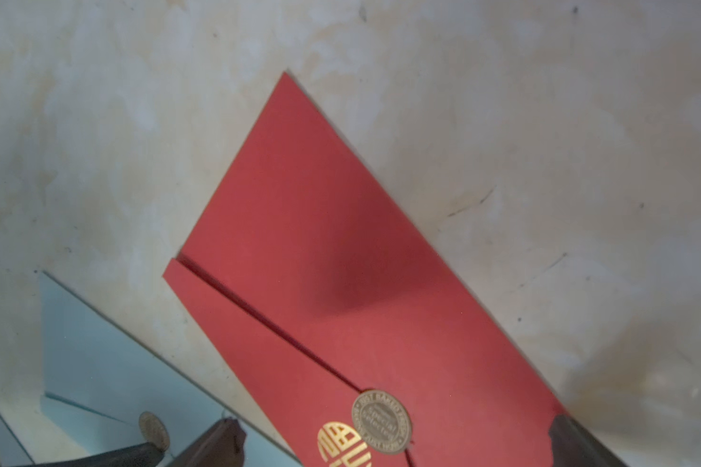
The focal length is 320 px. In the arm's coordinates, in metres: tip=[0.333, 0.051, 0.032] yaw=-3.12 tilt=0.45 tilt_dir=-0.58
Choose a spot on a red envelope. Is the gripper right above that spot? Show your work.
Red envelope: at (332, 308)
Going straight down, the gripper lands at: (421, 383)
Error right in the image ≈ -0.036 m
Error up in the image ≈ 0.021 m
Image right, in the arm's axes = (cos(yaw), sin(yaw)) = (cos(-3.12), sin(-3.12)) = (-1.000, -0.022)
Image up, in the arm's axes = (-sin(yaw), cos(yaw)) = (0.022, -1.000)
Move = error right * image right + error up * image up = -0.036 * (-1.000, -0.022) + 0.021 * (0.022, -1.000) = (0.036, -0.020) m
Target = tip + move = (0.333, 0.051) + (0.036, -0.020) = (0.369, 0.031) m
Distance to move = sqrt(0.036^2 + (-0.020)^2) = 0.041 m
Lined up (within 0.02 m)? 0.041 >= 0.02, so no
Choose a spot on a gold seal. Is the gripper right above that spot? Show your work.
Gold seal: at (382, 424)
Going straight down, the gripper lands at: (421, 383)
Error right in the image ≈ -0.015 m
Error up in the image ≈ -0.022 m
Image right, in the arm's axes = (cos(yaw), sin(yaw)) = (cos(-3.12), sin(-3.12)) = (-1.000, -0.022)
Image up, in the arm's axes = (-sin(yaw), cos(yaw)) = (0.022, -1.000)
Move = error right * image right + error up * image up = -0.015 * (-1.000, -0.022) + (-0.022) * (0.022, -1.000) = (0.015, 0.022) m
Target = tip + move = (0.333, 0.051) + (0.015, 0.022) = (0.348, 0.073) m
Distance to move = sqrt(0.015^2 + 0.022^2) = 0.027 m
Lined up (within 0.02 m)? 0.027 >= 0.02, so no
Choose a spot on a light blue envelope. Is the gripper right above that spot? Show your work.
Light blue envelope: at (107, 381)
Going straight down, the gripper lands at: (421, 383)
Error right in the image ≈ -0.196 m
Error up in the image ≈ -0.048 m
Image right, in the arm's axes = (cos(yaw), sin(yaw)) = (cos(-3.12), sin(-3.12)) = (-1.000, -0.022)
Image up, in the arm's axes = (-sin(yaw), cos(yaw)) = (0.022, -1.000)
Move = error right * image right + error up * image up = -0.196 * (-1.000, -0.022) + (-0.048) * (0.022, -1.000) = (0.195, 0.052) m
Target = tip + move = (0.333, 0.051) + (0.195, 0.052) = (0.528, 0.103) m
Distance to move = sqrt(0.195^2 + 0.052^2) = 0.202 m
Lined up (within 0.02 m)? 0.202 >= 0.02, so no
